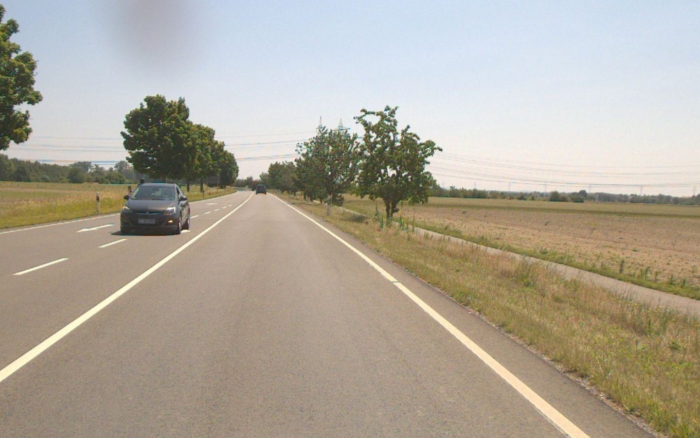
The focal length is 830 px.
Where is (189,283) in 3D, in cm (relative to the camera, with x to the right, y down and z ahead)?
(-247, 95, 1270)

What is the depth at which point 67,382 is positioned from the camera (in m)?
6.34

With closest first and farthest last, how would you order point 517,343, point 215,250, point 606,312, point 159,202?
point 517,343, point 606,312, point 215,250, point 159,202

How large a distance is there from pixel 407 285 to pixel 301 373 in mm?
6335

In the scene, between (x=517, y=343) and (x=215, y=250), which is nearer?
(x=517, y=343)

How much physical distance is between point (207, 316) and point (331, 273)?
5.27 meters

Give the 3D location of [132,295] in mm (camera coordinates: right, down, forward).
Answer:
(-2998, 1004, 11353)

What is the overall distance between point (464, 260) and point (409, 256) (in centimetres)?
159

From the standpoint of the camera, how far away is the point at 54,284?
12.3 metres

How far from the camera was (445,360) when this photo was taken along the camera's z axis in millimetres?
7534

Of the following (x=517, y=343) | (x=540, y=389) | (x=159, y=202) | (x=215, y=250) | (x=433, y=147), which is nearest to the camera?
(x=540, y=389)

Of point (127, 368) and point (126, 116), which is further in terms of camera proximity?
point (126, 116)

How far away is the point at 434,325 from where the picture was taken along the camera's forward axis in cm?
937

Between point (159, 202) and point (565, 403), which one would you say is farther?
point (159, 202)

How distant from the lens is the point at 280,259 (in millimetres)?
17445

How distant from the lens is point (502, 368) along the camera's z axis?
7.32 meters

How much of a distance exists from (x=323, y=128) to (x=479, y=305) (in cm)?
6526

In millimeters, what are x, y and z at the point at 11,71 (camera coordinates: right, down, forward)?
(-13054, -5415, 31145)

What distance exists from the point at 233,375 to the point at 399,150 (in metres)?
34.2

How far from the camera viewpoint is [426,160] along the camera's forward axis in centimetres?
4271

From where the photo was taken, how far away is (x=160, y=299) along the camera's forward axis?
11.1 metres

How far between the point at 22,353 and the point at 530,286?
9215mm

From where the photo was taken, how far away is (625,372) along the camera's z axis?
23.5ft
